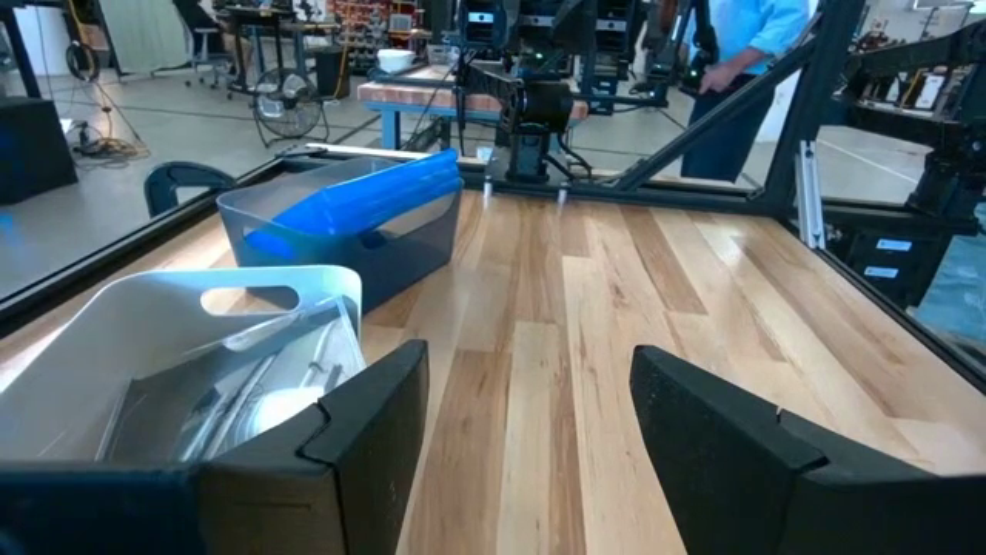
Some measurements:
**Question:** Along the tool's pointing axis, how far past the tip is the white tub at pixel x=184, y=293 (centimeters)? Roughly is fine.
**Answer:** 18 centimeters

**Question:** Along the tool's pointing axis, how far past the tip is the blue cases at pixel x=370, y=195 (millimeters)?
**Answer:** 310 millimeters

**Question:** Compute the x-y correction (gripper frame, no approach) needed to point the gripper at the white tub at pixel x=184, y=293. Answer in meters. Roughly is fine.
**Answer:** 0.20 meters to the left, 0.05 meters down

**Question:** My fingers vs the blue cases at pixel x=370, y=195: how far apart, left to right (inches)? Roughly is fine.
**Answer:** 5 inches to the left

